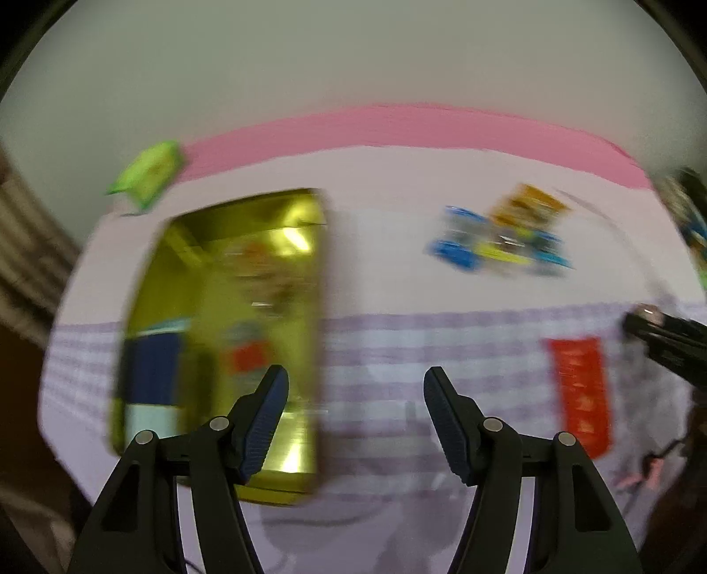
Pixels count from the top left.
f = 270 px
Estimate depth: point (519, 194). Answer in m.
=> About 0.213 m from the camera.
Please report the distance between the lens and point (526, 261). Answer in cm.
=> About 22.4 cm.
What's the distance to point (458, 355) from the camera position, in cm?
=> 19.1 cm or so.
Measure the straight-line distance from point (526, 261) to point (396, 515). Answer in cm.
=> Around 24.5 cm, point to point.
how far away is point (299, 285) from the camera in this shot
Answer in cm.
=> Depth: 23.1 cm.
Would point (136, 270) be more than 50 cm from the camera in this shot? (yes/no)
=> no
